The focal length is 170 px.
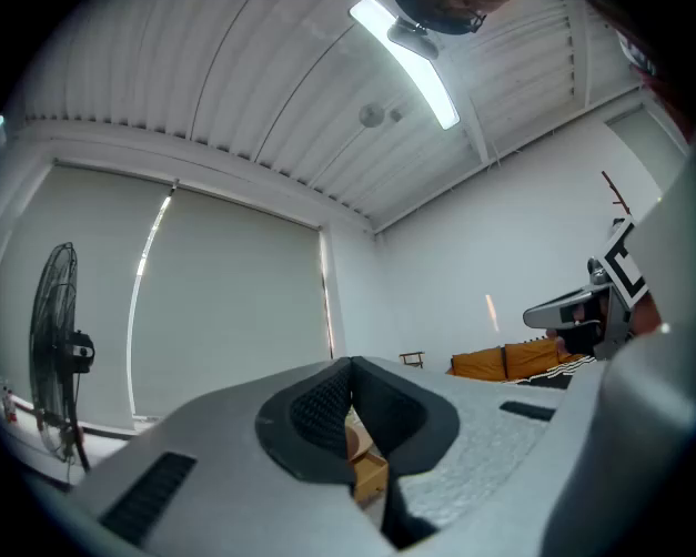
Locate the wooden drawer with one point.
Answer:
(369, 474)

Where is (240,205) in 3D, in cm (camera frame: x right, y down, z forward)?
(-114.5, -77.4, 151.5)

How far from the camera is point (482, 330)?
1.587 m

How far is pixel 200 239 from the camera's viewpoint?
3.735ft

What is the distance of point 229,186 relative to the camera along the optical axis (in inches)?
53.22

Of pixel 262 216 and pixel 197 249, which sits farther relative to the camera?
pixel 262 216

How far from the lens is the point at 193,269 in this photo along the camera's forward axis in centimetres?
104.2

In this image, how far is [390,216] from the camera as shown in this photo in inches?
99.48

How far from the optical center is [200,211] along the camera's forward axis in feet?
3.886

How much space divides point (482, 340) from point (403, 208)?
2076 mm

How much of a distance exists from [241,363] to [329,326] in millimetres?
947

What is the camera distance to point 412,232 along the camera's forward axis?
241.9 cm

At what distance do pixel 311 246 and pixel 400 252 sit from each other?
135.1 centimetres

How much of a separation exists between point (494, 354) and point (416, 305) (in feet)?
3.693

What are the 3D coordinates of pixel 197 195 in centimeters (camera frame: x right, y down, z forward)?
(-146.0, -79.9, 118.3)

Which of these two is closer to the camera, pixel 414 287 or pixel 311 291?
pixel 311 291

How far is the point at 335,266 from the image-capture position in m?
1.906

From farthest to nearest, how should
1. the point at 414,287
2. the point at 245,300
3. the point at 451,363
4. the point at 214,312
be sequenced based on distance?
the point at 414,287 → the point at 451,363 → the point at 245,300 → the point at 214,312
